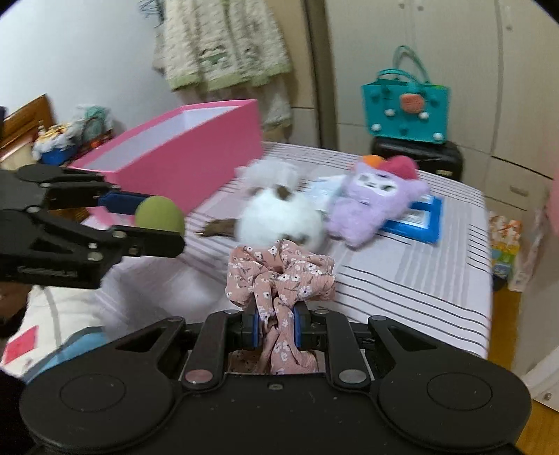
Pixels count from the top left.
How far from the surface at (254, 254) is the surface at (216, 139), in cm?
Answer: 26 centimeters
Range to the surface at (258, 147), in cm?
Answer: 45 centimeters
Find the distance between the surface at (254, 254) and the camera. Give it in cm.
Answer: 16 centimeters
Would you say the surface at (216, 139) lies more than 60 centimeters from where the camera is? True or false?
Answer: false
Need depth of the surface at (298, 219) from the camera. Give it in cm.
Answer: 21 centimeters
Compare the depth of the surface at (334, 97) and the surface at (80, 237). Which is farther?
Answer: the surface at (334, 97)
